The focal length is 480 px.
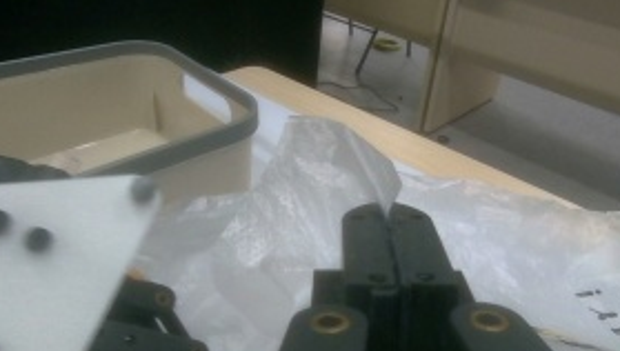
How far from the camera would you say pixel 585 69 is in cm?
143.6

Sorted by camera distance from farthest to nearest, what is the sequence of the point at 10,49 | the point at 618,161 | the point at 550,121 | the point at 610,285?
the point at 550,121 > the point at 618,161 > the point at 10,49 > the point at 610,285

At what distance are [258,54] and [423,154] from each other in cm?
95.0

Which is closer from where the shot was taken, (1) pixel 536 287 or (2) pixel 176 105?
(1) pixel 536 287

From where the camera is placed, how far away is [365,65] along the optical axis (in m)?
2.531

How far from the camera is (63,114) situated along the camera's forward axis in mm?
462

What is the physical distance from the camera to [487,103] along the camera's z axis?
2.227 metres

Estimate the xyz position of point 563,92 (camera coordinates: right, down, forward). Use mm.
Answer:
(808, -266, 1512)

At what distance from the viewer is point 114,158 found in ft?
1.532

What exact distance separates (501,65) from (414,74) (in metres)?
0.864

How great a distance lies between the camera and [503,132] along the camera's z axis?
6.595 ft

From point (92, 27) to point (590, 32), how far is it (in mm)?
1314

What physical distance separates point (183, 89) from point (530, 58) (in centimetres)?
139.1

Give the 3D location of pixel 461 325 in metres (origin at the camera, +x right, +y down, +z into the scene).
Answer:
(0.021, 0.021, 0.066)

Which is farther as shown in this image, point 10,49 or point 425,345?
point 10,49

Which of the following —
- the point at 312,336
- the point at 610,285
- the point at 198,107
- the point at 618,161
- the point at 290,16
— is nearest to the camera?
the point at 312,336

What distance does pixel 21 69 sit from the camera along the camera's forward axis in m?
0.427

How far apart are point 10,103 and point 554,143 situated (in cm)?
199.1

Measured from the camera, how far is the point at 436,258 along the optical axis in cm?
8.5

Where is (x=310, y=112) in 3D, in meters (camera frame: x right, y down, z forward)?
(0.001, -0.078, 0.611)

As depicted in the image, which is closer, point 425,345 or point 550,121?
point 425,345

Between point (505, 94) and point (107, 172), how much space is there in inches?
91.55

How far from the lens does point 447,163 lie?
51.8 centimetres
